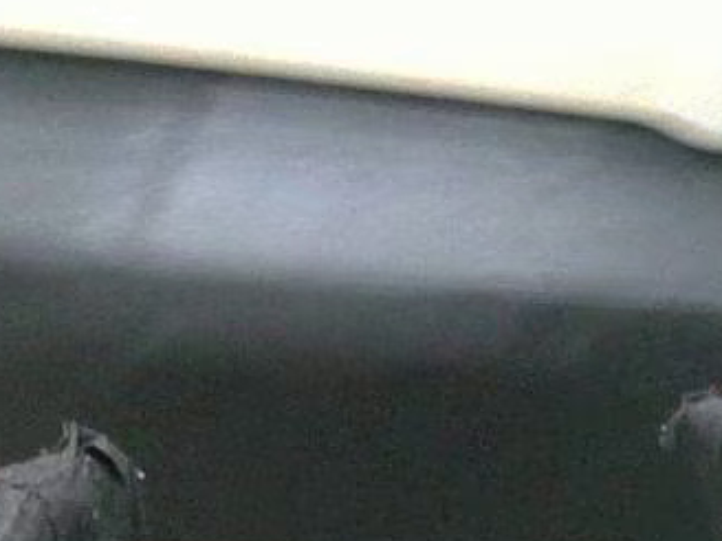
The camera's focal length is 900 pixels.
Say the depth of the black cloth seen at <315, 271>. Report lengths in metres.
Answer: 0.224 metres
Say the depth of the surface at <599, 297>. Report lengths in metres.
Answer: 0.228 metres
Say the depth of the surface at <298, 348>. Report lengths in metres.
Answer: 0.220 metres
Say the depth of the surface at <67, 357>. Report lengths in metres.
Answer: 0.222 metres
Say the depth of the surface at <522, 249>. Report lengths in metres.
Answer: 0.244 metres
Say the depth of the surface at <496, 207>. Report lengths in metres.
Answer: 0.262 metres
